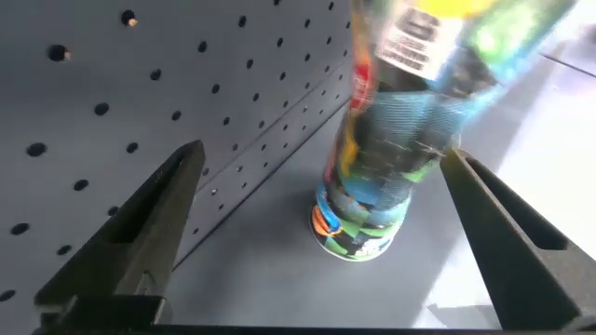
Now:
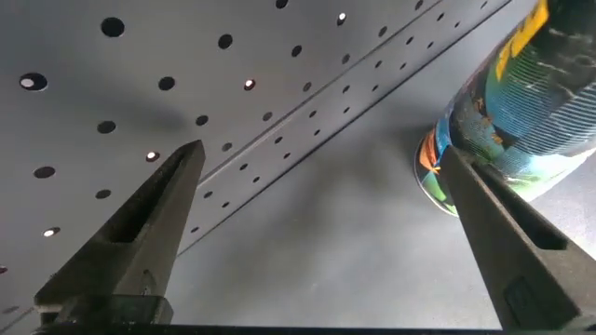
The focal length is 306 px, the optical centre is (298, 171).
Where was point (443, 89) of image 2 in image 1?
[321, 159]
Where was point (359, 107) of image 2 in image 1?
[256, 181]
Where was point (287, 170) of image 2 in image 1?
[199, 247]
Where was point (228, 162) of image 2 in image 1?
hidden
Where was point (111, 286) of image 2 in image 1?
on the gripper
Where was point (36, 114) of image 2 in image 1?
out of view
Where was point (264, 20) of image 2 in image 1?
[165, 129]
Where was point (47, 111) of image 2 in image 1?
out of view
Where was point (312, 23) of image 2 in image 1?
[204, 126]
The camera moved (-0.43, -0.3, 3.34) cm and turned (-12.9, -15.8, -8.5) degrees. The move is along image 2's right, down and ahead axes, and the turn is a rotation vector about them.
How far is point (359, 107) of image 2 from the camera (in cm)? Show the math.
In image 1: (256, 181)
Lens distortion: small
With the camera's turn undone = (256, 181) rotated by (12.9, 15.8, 8.5) degrees = (345, 111)
Disparity in x = 345 − 359 = -14 px
Pixels from centre = 345 − 298 = 47 px
Depth = (focal length × move right − pixels from centre × move ahead) / disparity = (306 × (-0.43) − 47 × 3.34) / (-14) = (-131.58 − 156.98) / (-14) = -288.56 / (-14) = 20.6 cm
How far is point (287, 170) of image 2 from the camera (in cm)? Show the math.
In image 1: (199, 247)
Lens distortion: small
With the camera's turn undone = (199, 247) rotated by (12.9, 15.8, 8.5) degrees = (284, 166)
Disparity in y = 166 − 170 = -4 px, too small to triangulate
Depth ≈ 20.9 cm
